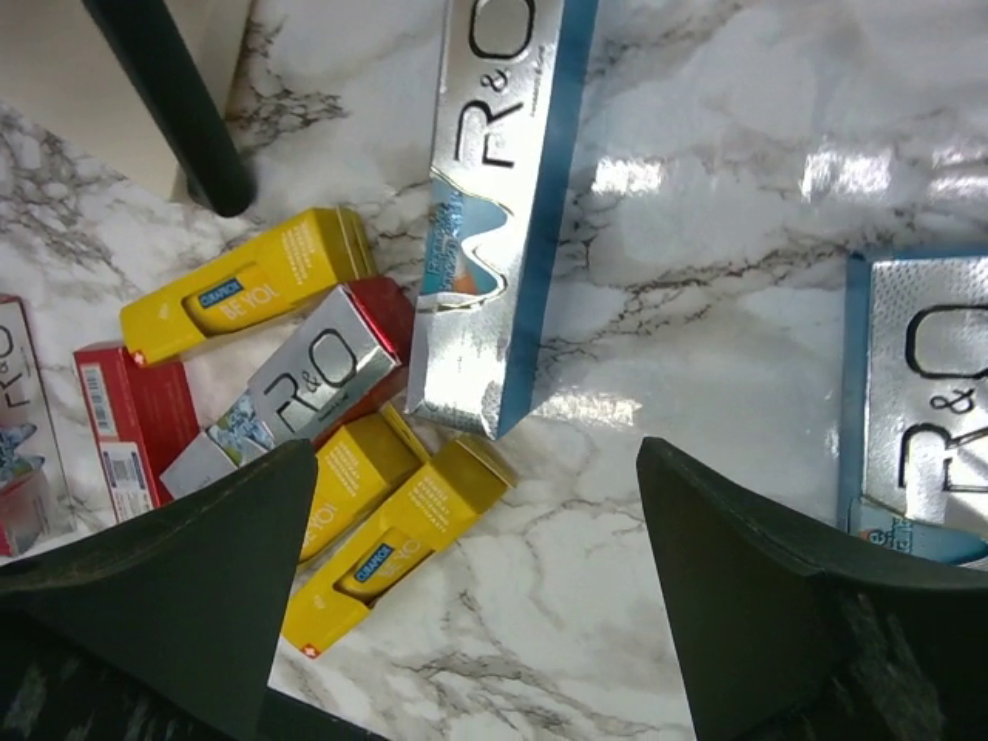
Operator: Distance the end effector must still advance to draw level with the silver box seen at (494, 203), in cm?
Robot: 11.9
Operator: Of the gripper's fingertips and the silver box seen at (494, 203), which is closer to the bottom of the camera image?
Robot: the gripper's fingertips
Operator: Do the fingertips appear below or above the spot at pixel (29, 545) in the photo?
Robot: above
